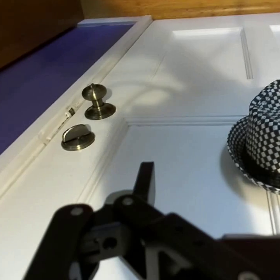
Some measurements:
From the door knob at <97, 101> to the lock at <78, 138> it is 11.2cm.
The range from the camera to the door knob at <97, 101> is 61.6cm.
The real width of the lock at <78, 138> is roughly 6.1cm.
